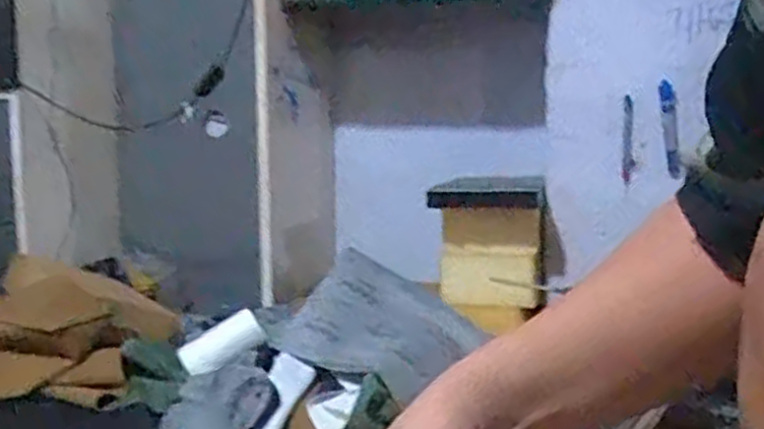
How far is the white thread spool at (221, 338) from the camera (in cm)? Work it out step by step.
Opposite edges: (183, 367), (258, 323)
Actual size across the line of sight ≈ 13.7 cm
Size in the image = sqrt((258 - 183)^2 + (367 - 323)^2) = 87 px
Focal length ≈ 760 px
Depth = focal length * actual size / size in the image = 760 * 13.7 / 87 = 119.7 cm
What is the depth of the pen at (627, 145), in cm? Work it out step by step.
Opposite edges: (628, 94), (628, 185)
Actual size across the line of sight ≈ 14.0 cm
Size in the image = 185 - 94 = 91 px
Depth = focal length * actual size / size in the image = 760 * 14.0 / 91 = 116.9 cm
